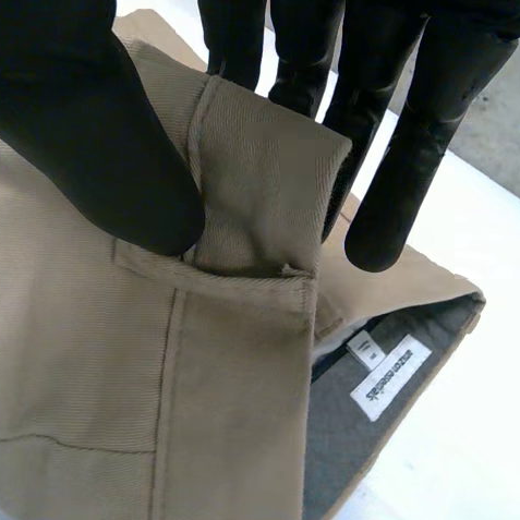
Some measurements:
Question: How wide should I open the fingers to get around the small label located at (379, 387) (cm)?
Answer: In reality, the small label located at (379, 387) is 1.6 cm wide.

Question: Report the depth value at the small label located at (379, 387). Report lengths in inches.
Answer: Looking through the camera, the small label located at (379, 387) is about 8.9 in away.

